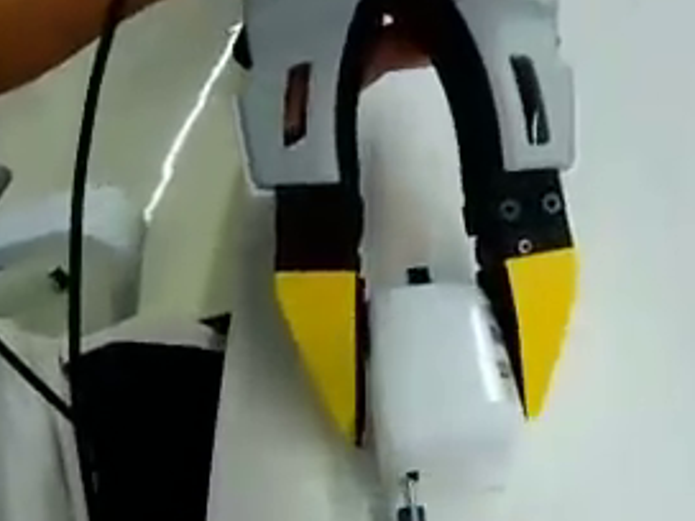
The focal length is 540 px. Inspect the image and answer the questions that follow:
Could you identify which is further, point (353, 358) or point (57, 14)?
point (57, 14)

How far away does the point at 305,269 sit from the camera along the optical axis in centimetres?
13.8

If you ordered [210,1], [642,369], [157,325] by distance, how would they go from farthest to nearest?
1. [210,1]
2. [157,325]
3. [642,369]

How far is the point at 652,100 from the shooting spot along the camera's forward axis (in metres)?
0.290

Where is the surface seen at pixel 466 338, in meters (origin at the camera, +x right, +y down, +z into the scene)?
(0.030, 0.020, 0.134)

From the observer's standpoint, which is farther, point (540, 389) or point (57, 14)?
point (57, 14)

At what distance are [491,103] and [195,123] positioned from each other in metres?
1.912

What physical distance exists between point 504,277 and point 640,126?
0.196 metres

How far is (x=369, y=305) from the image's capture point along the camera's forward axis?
5.81 inches

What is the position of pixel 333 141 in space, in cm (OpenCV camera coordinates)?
(-0.4, -3.1, 14.0)

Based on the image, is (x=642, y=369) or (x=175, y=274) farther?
(x=175, y=274)

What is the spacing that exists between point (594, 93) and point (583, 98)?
0.044ft

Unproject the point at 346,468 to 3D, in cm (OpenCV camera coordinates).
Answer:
(-0.1, 5.9, 14.6)

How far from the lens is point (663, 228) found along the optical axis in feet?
0.678

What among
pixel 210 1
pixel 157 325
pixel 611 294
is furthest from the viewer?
pixel 210 1

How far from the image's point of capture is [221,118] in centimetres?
190.5

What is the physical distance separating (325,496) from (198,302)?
118.8cm

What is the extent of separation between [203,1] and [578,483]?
11.473ft

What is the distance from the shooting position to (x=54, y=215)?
0.386 meters

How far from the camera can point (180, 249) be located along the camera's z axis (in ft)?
4.655

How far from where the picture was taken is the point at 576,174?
0.771 feet

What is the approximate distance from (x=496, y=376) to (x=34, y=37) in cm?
28.7

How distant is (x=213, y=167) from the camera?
1.687 metres
